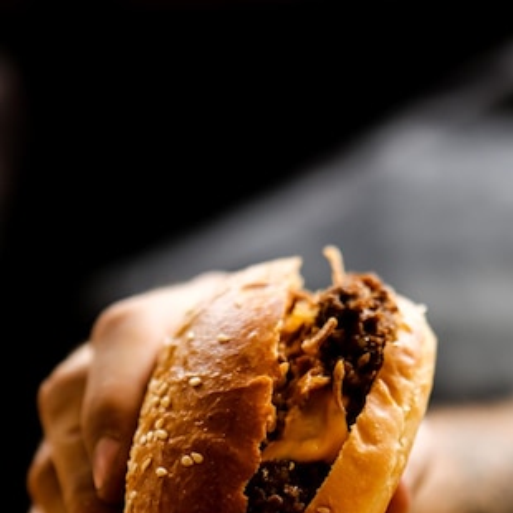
Measure the hamburger at (275, 424) to the melted cheese at (311, 431), straight line. Measure in centimeters. No need to be exact.
=> 1 cm
Quick one: depth of the melted cheese at (311, 431), in centimeters? No need to be exact.
=> 41 cm
